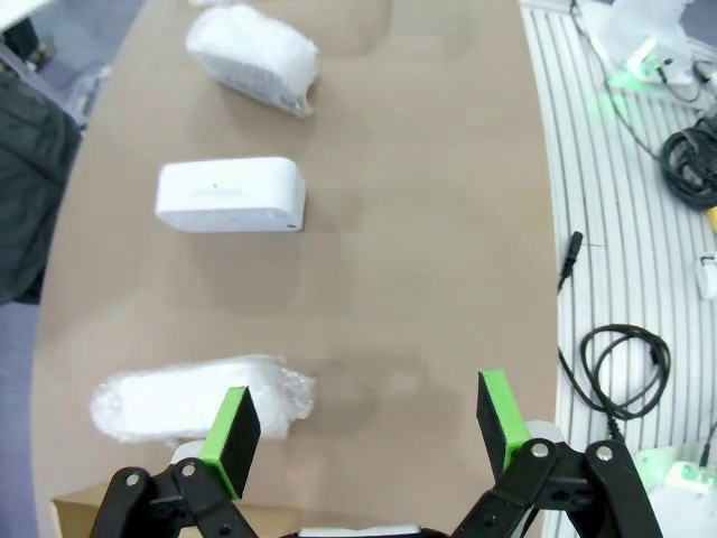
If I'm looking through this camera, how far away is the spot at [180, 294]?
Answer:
39.1 cm
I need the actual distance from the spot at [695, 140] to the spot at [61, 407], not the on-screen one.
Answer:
101.7 cm
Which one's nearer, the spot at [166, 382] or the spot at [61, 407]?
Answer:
the spot at [166, 382]
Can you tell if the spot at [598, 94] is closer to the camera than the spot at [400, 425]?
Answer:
no
